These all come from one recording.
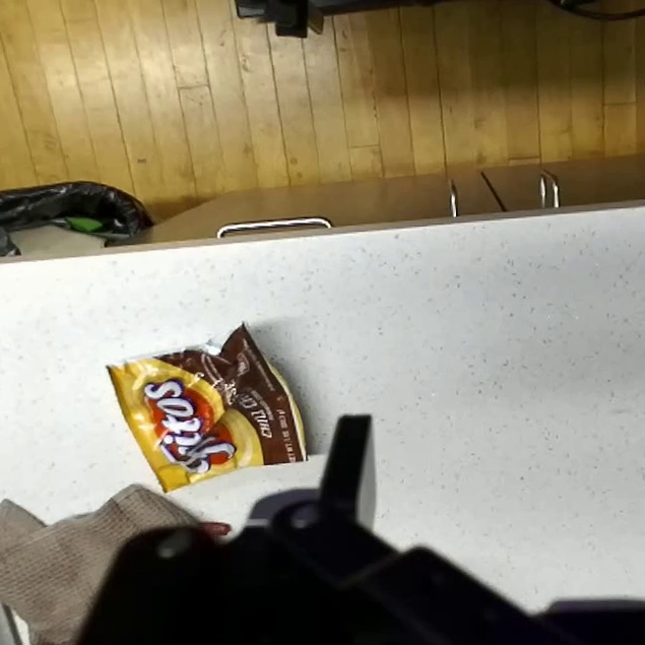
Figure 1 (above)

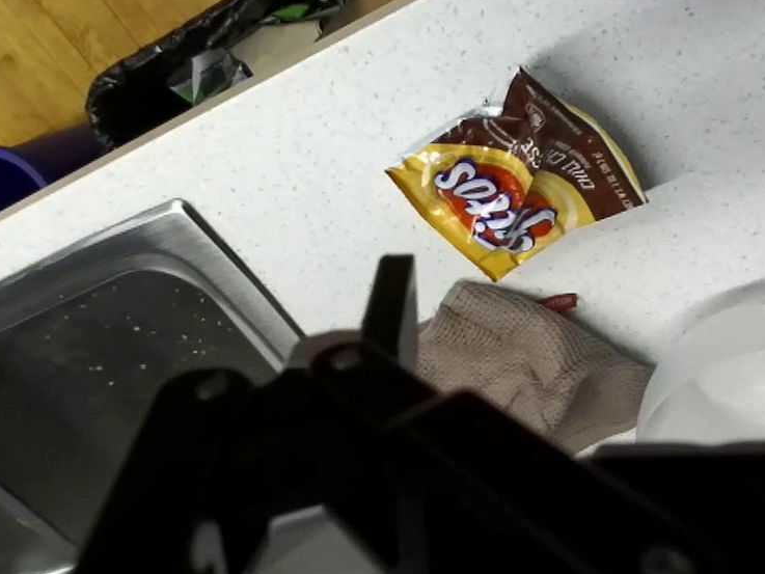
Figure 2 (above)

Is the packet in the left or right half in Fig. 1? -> left
